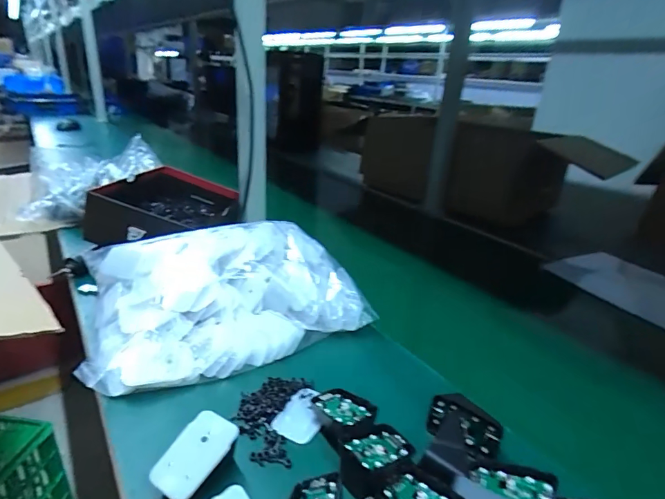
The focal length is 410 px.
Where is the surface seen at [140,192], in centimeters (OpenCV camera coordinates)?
(-37.2, -11.1, 79.4)

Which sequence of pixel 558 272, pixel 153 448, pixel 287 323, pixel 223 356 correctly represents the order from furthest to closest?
1. pixel 558 272
2. pixel 287 323
3. pixel 223 356
4. pixel 153 448

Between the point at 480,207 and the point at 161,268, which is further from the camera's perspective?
the point at 480,207

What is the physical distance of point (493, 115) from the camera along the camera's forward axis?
189.9 centimetres

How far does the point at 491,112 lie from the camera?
1.894 m

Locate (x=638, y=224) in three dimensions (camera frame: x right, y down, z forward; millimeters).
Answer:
(965, -77, 1291)

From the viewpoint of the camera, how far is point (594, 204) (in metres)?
1.330

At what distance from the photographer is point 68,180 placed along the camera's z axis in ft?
2.864

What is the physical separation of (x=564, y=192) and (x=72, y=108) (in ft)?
8.180

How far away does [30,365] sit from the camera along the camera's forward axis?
139.5 cm

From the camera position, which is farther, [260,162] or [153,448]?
[260,162]

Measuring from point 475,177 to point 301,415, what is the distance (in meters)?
0.877

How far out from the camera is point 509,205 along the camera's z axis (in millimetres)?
1127

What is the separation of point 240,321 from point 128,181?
393 millimetres

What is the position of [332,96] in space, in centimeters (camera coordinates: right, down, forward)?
(0.2, -96.8, 258.9)

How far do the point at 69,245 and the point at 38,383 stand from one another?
0.868 metres

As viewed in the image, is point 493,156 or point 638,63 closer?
point 493,156

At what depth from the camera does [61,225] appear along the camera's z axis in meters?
0.830

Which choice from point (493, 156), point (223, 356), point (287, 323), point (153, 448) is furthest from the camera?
point (493, 156)

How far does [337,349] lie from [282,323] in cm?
8.1

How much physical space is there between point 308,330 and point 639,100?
1641 millimetres

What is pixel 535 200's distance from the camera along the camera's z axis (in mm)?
1107

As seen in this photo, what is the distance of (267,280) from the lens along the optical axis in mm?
561
